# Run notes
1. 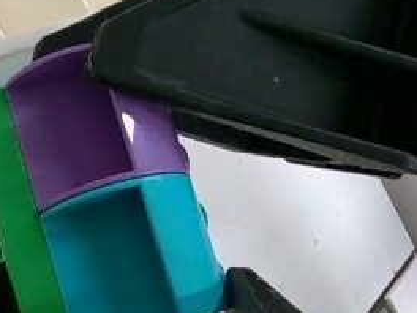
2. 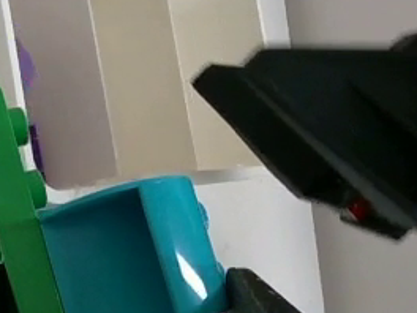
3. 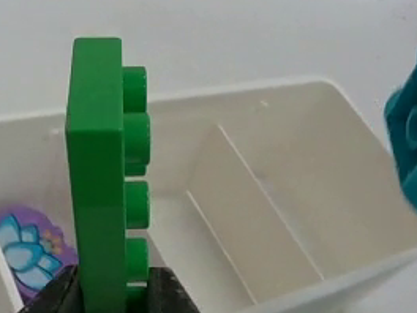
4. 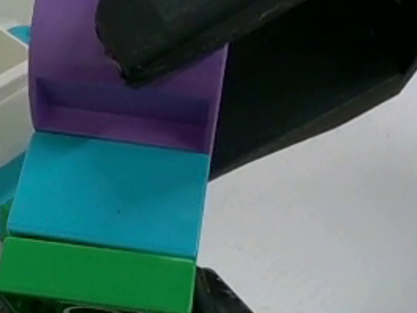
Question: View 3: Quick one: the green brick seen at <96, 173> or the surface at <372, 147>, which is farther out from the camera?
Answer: the surface at <372, 147>

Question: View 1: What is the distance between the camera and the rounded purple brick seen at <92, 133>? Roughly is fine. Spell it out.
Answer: thirteen centimetres

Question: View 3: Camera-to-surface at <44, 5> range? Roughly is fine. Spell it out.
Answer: fifty-two centimetres

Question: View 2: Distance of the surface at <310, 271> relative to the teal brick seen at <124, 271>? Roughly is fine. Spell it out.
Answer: sixty-seven centimetres

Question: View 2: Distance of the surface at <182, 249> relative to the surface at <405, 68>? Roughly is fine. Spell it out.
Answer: thirteen centimetres

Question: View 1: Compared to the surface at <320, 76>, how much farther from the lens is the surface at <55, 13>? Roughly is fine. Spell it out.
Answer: eighteen centimetres

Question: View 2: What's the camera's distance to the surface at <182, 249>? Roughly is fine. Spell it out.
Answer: thirteen centimetres

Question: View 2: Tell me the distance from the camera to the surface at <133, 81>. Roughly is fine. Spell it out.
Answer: thirty-eight centimetres

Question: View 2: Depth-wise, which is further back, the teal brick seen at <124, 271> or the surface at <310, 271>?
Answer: the surface at <310, 271>

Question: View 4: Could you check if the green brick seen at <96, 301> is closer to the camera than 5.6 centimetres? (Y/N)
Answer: N

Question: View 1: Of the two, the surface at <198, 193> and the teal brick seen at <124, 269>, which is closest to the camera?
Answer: the teal brick seen at <124, 269>

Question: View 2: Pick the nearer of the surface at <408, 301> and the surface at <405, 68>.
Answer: the surface at <405, 68>

